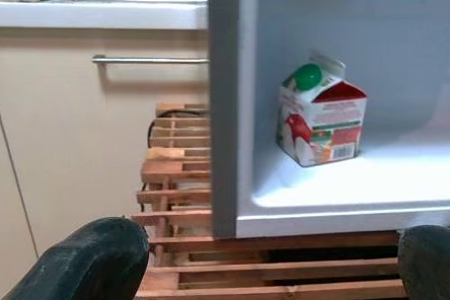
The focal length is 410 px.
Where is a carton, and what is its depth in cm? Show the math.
Location: (321, 113)
Edge pixels: (318, 164), (325, 57)
Apparent span = √((325 - 318)² + (164 - 57)²) = 107 px
True span ≈ 11.0 cm
Depth = focal length · true span / apparent span = 410 · 11.0 / 107 = 42.1 cm
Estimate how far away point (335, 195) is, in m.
0.399
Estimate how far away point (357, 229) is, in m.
0.398
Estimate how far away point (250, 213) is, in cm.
38.0
